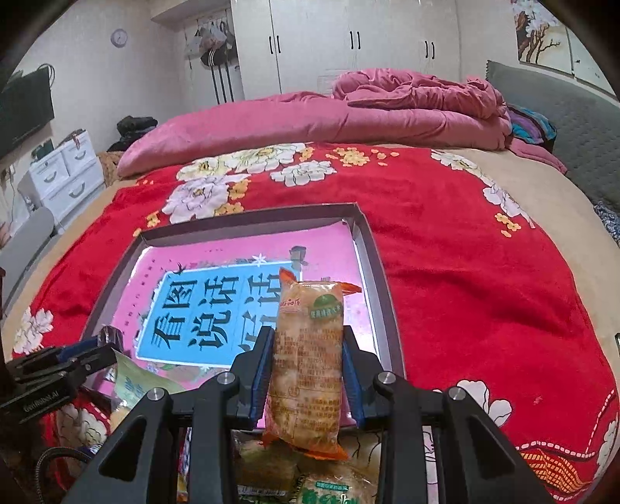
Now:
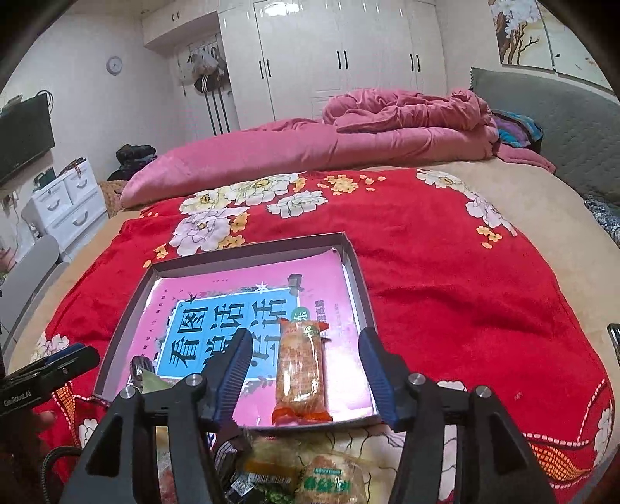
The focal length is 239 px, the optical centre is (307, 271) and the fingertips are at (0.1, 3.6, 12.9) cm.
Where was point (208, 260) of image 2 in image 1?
[201, 228]
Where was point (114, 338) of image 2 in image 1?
[94, 313]
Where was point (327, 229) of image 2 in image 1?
[336, 199]
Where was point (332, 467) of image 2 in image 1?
[338, 482]
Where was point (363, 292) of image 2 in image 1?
[378, 271]
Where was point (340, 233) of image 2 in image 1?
[352, 204]
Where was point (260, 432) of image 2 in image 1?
[251, 435]
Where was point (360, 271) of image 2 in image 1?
[376, 247]
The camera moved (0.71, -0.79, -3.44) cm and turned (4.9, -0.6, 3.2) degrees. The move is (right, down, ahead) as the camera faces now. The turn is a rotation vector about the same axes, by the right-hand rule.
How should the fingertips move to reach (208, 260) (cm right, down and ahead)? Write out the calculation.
Match in image 1: (201, 228)
Lens distortion: small
Corrected for the turn = (201, 228) rotated by (-4.9, 0.6, -3.2) degrees = (203, 255)
Disparity in x = 203 - 208 = -5 px, too small to triangulate
Depth by eye: about 32.3 cm
Right of the camera: about -14.3 cm
Down from the camera: about -1.6 cm
Offset = (right, down, depth) - fingertips = (-14.3, -1.6, 32.3) - (0.1, 3.6, 12.9) = (-14.4, -5.2, 19.4) cm
Between the fingers? no
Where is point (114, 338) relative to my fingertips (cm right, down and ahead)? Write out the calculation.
Match in image 1: (94, 313)
Lens distortion: too large to triangulate
Depth by eye: about 21.7 cm
Right of the camera: about -24.2 cm
Down from the camera: about 8.4 cm
Offset = (right, down, depth) - fingertips = (-24.2, 8.4, 21.7) - (0.1, 3.6, 12.9) = (-24.3, 4.8, 8.8) cm
Between the fingers? no
